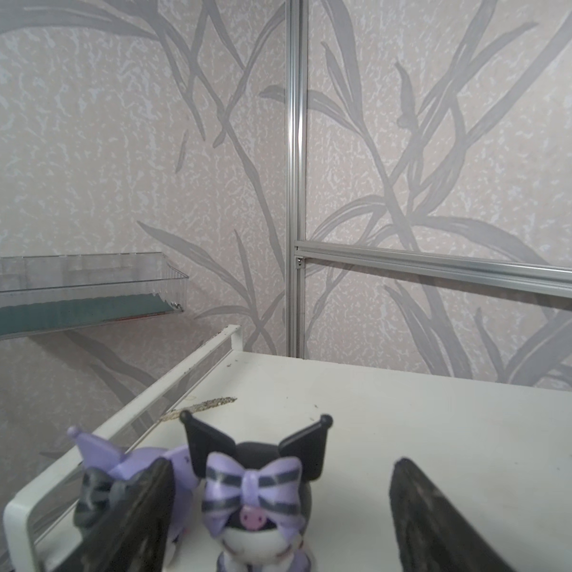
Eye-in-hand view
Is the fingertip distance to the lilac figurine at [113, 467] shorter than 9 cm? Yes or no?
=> yes
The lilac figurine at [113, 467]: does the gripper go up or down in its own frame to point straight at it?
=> down
